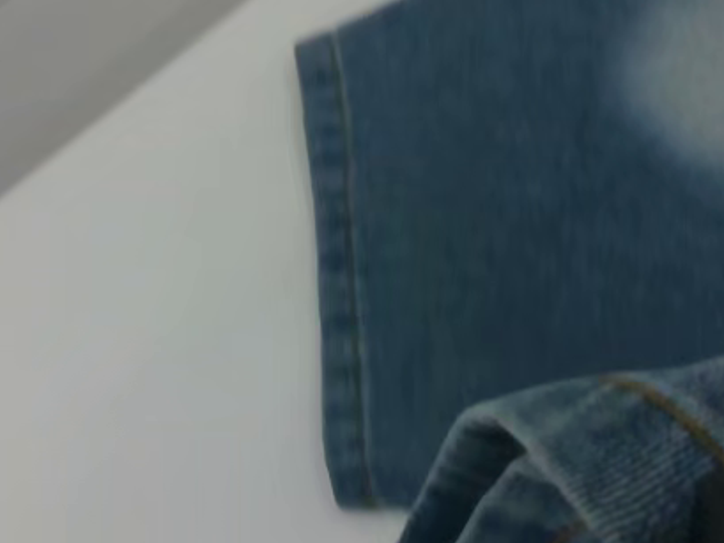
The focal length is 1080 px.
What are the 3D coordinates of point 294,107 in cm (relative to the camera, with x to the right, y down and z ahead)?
(-2.6, -6.4, 42.7)

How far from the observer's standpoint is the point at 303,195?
413mm

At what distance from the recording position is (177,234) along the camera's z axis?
0.426 metres

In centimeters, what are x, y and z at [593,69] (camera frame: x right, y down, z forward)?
(8.2, -7.1, 38.4)

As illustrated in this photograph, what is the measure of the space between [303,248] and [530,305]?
91 millimetres

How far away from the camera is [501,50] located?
0.399 m

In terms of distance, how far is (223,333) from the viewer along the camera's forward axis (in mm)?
406

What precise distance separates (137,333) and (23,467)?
0.066m

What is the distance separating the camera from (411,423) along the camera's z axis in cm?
36.5

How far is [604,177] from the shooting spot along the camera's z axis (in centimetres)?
37.0

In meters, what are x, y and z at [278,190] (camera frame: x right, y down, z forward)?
(-0.032, -0.031, 0.418)

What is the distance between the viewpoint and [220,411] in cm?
39.6

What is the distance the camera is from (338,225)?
398 millimetres

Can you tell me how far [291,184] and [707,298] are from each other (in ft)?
0.523

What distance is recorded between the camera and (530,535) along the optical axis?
12.9 cm

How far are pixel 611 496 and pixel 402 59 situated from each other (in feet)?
1.026

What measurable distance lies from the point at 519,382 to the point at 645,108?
104 mm

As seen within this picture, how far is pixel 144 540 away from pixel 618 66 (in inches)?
9.37
